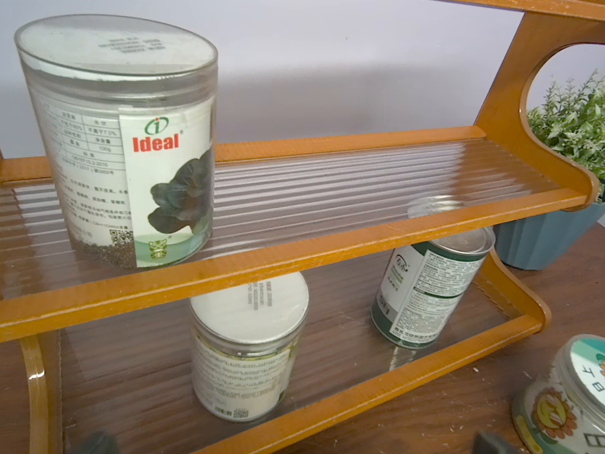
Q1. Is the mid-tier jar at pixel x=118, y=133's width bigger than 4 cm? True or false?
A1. true

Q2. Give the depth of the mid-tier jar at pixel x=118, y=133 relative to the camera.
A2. 15.5 cm

